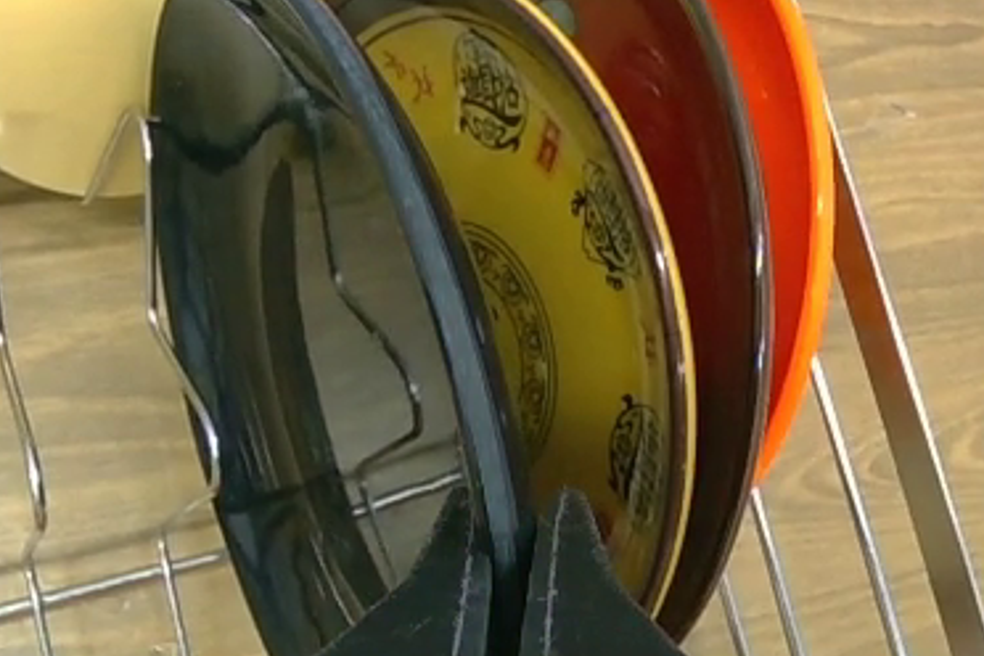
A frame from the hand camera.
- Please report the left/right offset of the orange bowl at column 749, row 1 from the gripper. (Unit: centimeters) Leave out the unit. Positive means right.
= 4.1
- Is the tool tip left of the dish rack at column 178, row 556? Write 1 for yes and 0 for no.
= 0
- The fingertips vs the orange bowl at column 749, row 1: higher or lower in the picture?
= lower
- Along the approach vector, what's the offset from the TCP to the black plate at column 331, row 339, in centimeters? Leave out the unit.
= 4.7
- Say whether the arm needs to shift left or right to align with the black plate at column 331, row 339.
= left
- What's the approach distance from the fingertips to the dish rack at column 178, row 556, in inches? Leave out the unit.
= 2.5
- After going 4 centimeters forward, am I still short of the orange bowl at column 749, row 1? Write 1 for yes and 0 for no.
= 1
